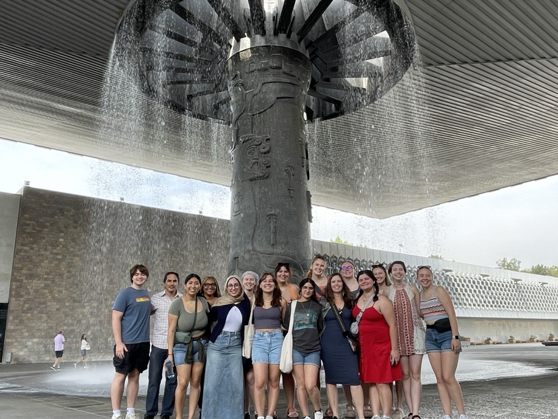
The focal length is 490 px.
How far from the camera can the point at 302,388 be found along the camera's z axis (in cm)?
447

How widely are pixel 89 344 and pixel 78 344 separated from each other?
486 mm

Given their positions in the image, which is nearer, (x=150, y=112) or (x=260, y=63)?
(x=260, y=63)

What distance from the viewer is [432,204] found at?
86.4 ft

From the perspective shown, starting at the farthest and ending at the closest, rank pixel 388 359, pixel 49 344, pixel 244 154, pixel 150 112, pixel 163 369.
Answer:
pixel 49 344
pixel 150 112
pixel 244 154
pixel 163 369
pixel 388 359

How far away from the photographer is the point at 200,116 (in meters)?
13.2

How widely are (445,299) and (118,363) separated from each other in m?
3.07

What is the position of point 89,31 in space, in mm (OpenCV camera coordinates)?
(-3953, -3706, 10293)

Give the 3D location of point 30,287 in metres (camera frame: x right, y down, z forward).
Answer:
(-10.66, 3.34, 21.00)

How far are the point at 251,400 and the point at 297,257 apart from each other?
3.26 m

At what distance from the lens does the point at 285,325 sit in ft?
15.2

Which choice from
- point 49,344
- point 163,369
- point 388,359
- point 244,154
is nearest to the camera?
point 388,359

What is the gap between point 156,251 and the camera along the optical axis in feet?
80.4

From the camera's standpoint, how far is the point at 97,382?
10.2 m

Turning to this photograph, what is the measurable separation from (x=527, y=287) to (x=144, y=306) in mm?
49748

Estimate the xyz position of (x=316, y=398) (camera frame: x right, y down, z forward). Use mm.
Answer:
(337, 1707, 4357)

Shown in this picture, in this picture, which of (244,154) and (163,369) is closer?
(163,369)

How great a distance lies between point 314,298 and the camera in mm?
4670

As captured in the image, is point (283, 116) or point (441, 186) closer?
point (283, 116)

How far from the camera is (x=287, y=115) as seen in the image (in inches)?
351

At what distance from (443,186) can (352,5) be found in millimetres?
14799

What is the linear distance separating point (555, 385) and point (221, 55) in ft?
28.7

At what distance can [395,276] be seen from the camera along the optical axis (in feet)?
15.5
